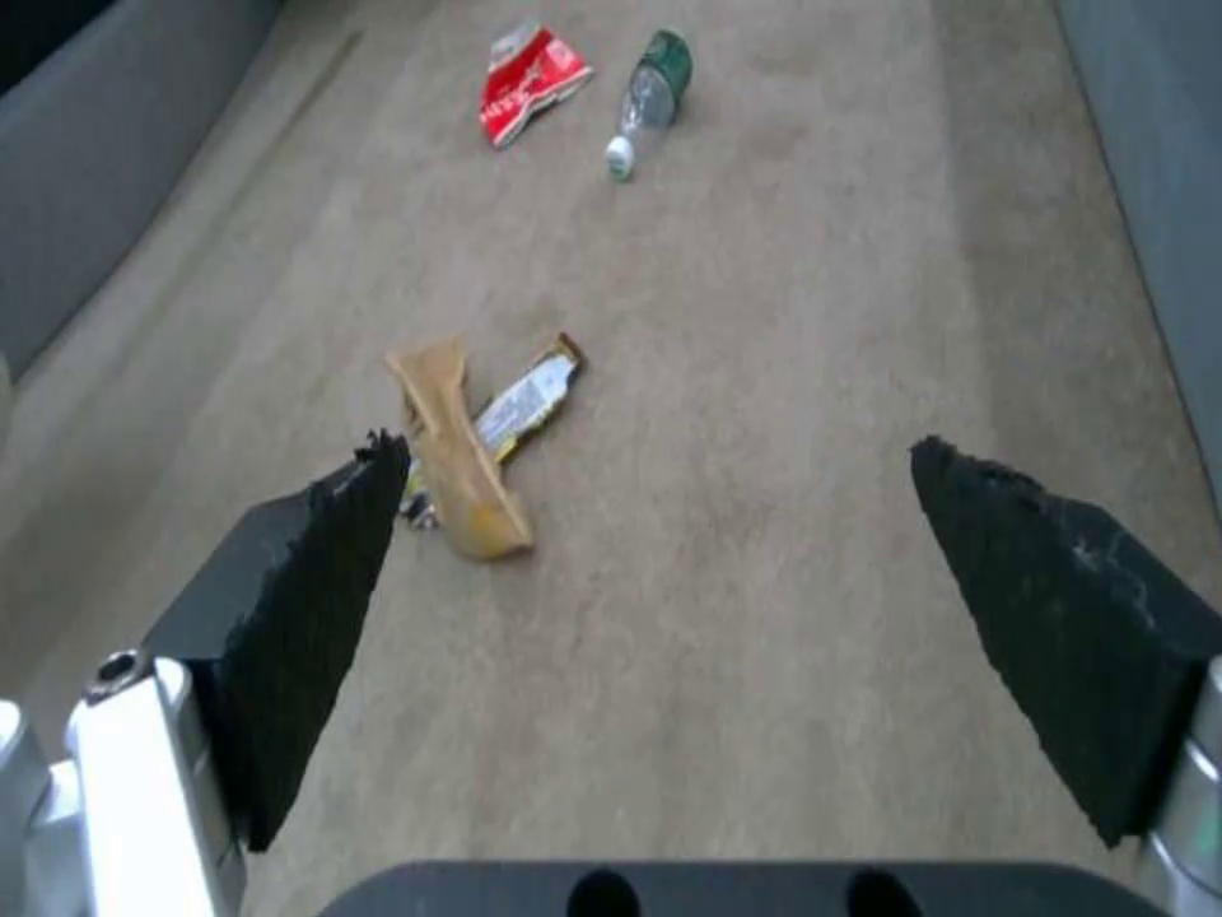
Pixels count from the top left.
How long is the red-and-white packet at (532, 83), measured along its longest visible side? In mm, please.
147 mm or so.

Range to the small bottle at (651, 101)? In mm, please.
709 mm or so.

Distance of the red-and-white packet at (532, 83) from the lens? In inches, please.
Looks like 33.2 in.

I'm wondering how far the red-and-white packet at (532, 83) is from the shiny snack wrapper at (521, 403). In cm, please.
Just about 45.8 cm.

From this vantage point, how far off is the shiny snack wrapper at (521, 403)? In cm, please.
The shiny snack wrapper at (521, 403) sits about 55.1 cm away.

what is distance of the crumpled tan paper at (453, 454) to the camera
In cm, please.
That's 47.9 cm.

